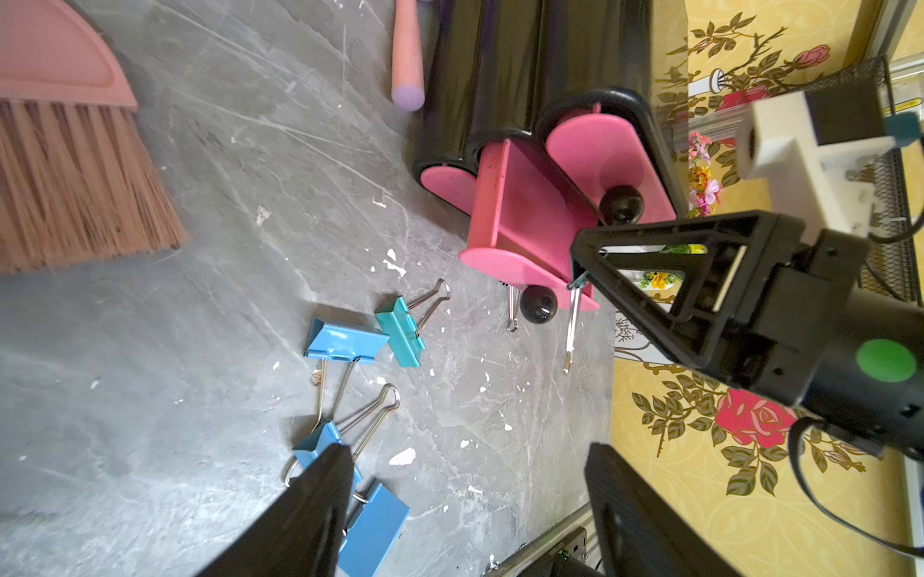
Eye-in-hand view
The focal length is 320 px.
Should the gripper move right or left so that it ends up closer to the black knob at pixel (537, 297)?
right
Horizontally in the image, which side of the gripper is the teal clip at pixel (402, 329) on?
left
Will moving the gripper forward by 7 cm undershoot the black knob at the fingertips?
yes
